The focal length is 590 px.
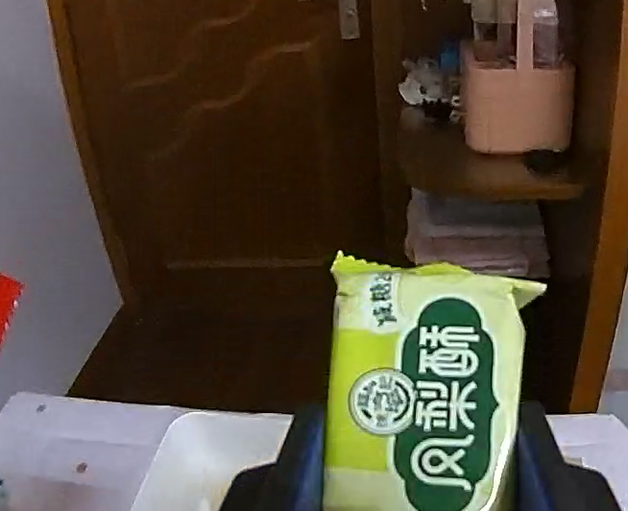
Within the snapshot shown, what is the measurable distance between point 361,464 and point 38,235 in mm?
1488

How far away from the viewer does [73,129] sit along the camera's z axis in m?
1.528

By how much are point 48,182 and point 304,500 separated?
1.538 meters

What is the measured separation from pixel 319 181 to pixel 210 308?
55.7cm

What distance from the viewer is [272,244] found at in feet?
5.410

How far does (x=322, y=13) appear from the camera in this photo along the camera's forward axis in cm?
129.2

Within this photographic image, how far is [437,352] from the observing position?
111 mm

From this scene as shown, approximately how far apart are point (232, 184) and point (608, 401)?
42.45 inches

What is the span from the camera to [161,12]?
4.427 ft

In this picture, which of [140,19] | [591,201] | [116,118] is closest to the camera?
[591,201]

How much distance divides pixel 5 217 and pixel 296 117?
2.492 feet

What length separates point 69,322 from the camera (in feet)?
5.041

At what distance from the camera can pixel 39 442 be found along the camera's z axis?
556 mm

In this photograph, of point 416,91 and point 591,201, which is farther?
point 416,91

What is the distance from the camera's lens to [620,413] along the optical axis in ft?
3.174

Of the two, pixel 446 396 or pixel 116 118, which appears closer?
pixel 446 396

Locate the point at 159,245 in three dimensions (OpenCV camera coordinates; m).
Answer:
(-0.463, -0.031, 1.717)

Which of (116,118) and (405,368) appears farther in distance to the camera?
(116,118)

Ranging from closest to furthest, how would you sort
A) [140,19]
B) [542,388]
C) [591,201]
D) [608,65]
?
[608,65] → [591,201] → [542,388] → [140,19]

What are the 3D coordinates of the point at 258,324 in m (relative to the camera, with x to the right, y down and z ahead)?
(-0.169, 0.205, 1.763)

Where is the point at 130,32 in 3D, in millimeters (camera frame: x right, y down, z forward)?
(-490, -565, 1388)

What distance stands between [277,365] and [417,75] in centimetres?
85.2

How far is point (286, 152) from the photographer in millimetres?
1494
